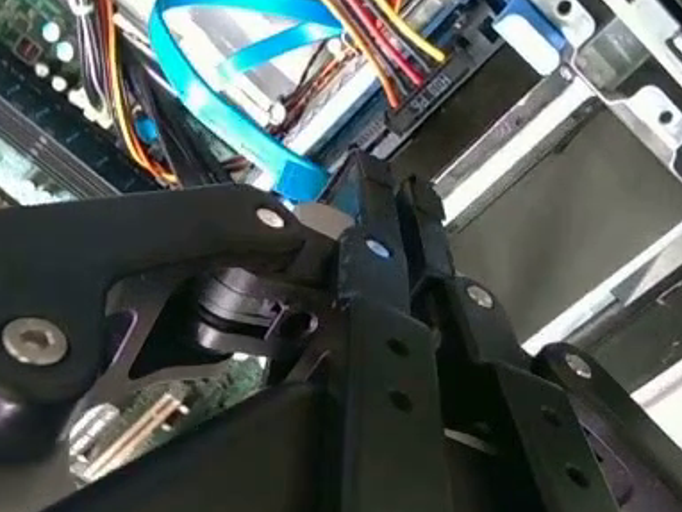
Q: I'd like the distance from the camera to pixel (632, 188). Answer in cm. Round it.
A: 23 centimetres.
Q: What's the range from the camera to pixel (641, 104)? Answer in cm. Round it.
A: 16 centimetres.
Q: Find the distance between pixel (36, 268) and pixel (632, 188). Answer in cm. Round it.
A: 20 centimetres.
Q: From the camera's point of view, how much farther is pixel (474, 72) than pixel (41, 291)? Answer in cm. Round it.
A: 9 centimetres.
